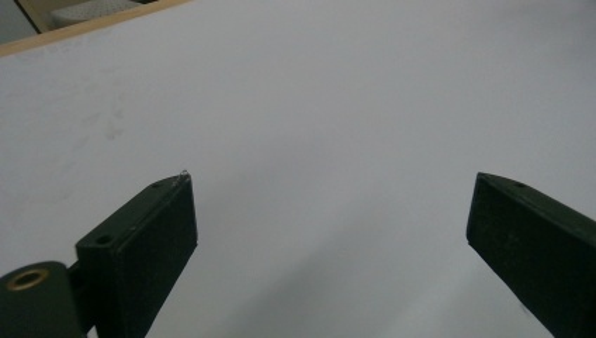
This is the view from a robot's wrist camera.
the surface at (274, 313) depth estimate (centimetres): 13.9
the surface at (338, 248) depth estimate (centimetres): 15.8
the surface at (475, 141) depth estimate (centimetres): 20.2
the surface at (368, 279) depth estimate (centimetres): 14.7
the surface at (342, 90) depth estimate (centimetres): 24.3
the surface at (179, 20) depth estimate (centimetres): 33.5
